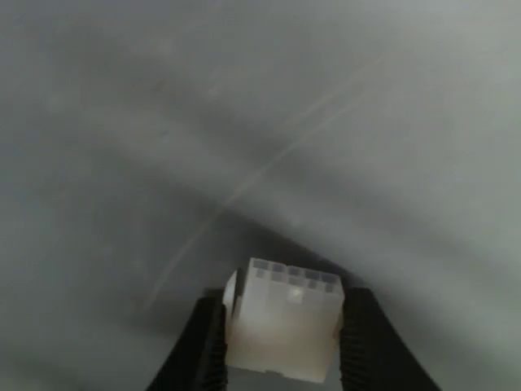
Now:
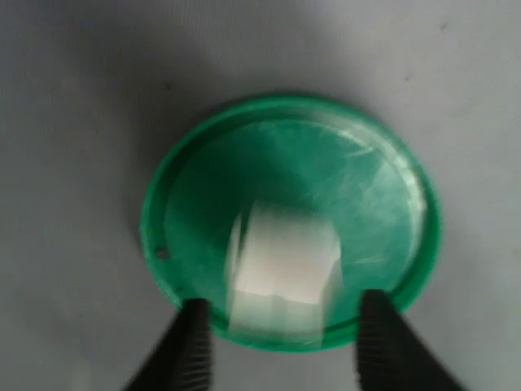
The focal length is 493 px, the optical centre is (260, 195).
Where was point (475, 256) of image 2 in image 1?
out of view
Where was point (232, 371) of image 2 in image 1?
out of view
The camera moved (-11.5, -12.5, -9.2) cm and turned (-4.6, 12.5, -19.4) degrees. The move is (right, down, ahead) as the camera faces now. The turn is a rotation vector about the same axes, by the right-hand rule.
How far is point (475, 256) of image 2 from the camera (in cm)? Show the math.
Match in image 1: out of view, so can't triangulate
Depth by eye ≈ 15.4 cm
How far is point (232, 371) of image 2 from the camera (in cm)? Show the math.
Match in image 1: out of view, so can't triangulate
Depth by eye ≈ 18.0 cm
